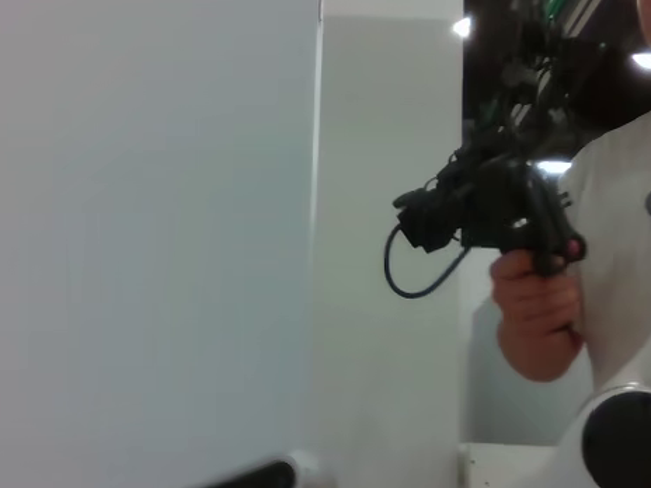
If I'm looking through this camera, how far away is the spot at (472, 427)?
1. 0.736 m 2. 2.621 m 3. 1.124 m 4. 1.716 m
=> 2
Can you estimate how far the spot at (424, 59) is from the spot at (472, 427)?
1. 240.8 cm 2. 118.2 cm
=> 2
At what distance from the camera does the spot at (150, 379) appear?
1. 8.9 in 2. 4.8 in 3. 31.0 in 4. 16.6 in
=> 3
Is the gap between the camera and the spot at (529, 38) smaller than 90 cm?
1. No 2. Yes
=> 1
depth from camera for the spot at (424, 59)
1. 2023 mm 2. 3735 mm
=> 1
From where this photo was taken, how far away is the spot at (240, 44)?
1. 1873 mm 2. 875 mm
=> 2
